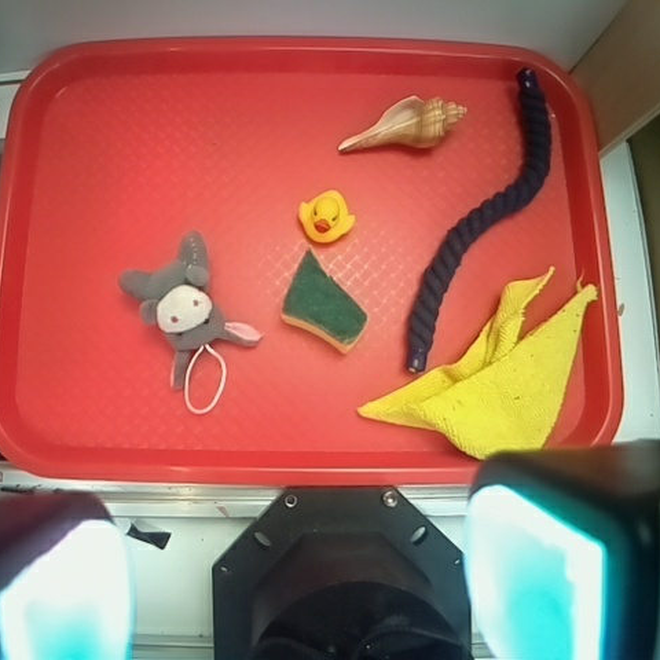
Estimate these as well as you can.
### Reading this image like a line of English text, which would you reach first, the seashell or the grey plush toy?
The grey plush toy

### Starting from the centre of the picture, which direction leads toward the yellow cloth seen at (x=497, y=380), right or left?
Right

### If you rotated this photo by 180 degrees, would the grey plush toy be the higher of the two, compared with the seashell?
Yes

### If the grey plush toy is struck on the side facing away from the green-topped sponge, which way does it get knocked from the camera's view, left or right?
Right

